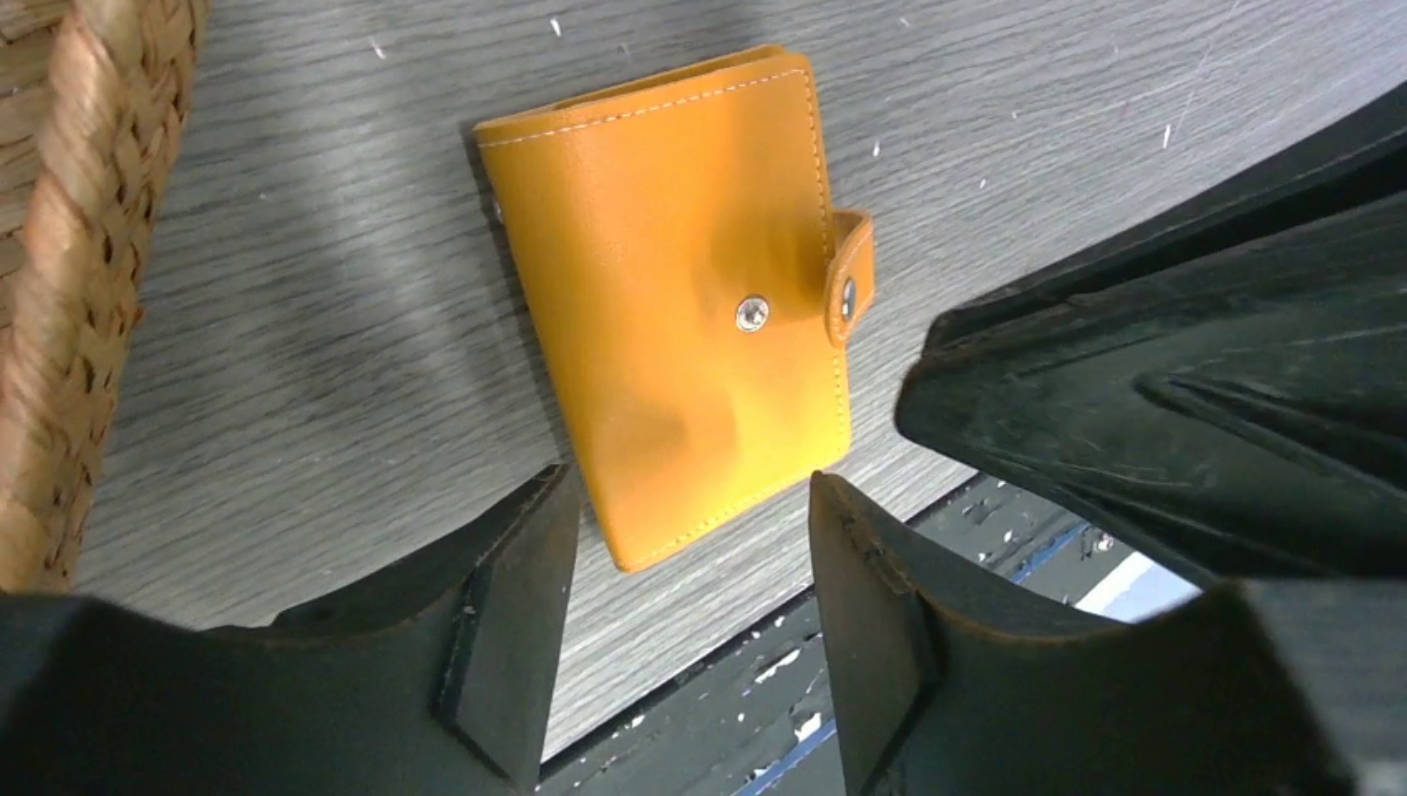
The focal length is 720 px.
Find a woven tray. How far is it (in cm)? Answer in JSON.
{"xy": [95, 53], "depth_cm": 6.3}
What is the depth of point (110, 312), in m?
0.087
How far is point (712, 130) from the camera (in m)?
0.143
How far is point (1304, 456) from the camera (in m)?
0.084
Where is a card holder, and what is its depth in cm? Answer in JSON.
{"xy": [696, 264], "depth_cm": 15.1}
